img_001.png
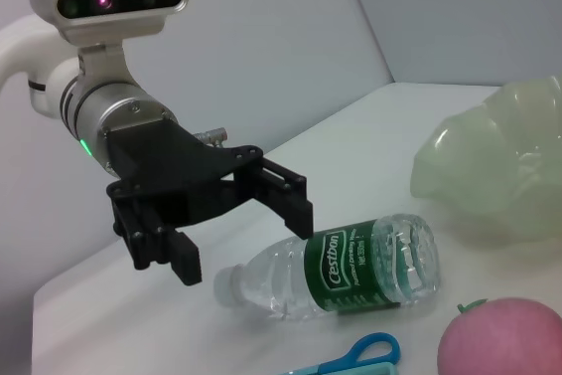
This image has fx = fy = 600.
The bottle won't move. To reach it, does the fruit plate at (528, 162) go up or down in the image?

down

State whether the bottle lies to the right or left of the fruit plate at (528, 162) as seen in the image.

left

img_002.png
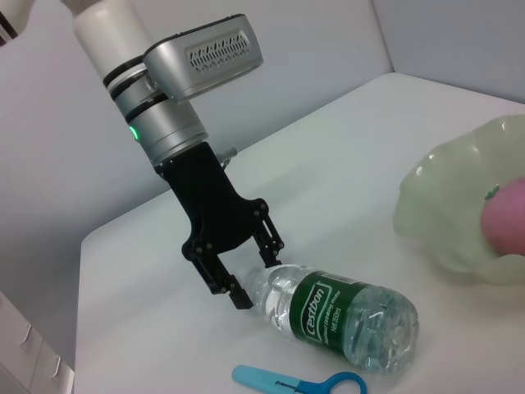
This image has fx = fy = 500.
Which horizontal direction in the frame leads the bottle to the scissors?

left

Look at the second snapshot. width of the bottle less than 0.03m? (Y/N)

N

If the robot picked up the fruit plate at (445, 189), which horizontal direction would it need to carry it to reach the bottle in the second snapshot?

left

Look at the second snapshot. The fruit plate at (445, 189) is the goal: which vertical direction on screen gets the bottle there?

up

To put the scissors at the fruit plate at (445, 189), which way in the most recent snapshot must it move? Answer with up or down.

up

